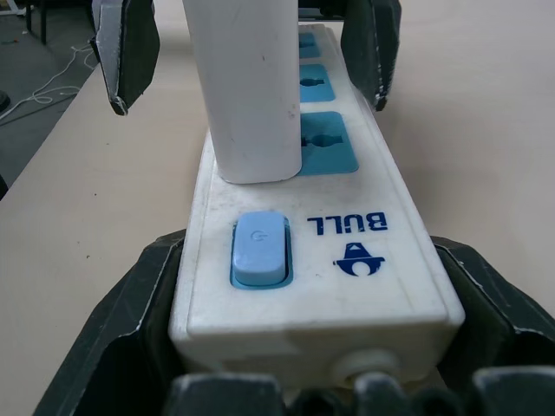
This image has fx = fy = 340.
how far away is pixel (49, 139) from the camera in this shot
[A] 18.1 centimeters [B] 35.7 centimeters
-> A
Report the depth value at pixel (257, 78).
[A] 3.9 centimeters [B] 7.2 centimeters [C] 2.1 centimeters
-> B
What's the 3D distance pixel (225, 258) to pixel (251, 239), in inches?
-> 0.3 inches.
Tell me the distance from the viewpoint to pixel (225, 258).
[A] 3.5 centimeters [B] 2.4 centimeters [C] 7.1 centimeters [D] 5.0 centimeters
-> C
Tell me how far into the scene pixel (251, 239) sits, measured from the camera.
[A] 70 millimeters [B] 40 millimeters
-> A
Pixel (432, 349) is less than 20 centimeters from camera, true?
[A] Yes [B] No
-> A
